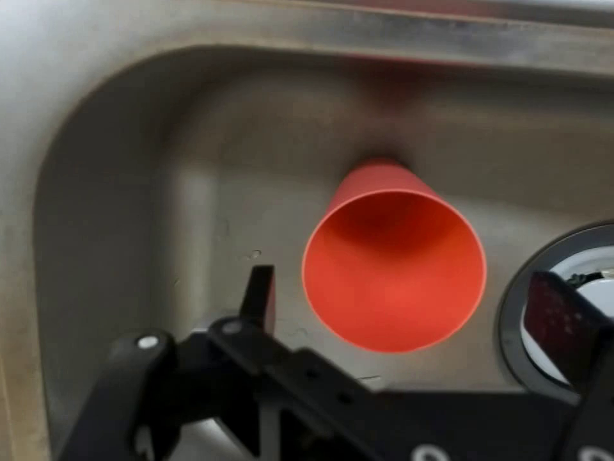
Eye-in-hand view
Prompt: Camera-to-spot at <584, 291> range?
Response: 40 centimetres

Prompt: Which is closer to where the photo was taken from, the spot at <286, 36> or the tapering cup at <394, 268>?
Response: the spot at <286, 36>

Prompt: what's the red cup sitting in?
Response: a metal sink

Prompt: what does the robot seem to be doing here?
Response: it looks like the gripper is reaching down to pick up a cup.

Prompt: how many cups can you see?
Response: there's just one cup.

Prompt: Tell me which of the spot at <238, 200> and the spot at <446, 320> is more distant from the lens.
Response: the spot at <238, 200>

